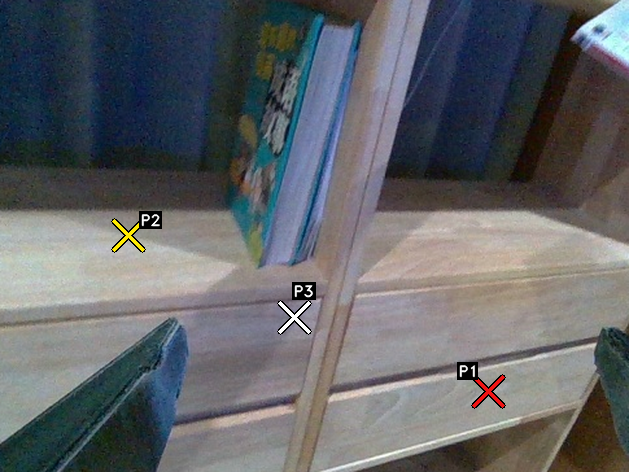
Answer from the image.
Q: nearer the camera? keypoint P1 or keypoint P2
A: Keypoint P2.
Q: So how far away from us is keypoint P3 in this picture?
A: Around 53.1 cm.
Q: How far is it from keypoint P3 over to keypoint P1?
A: Around 39.3 cm.
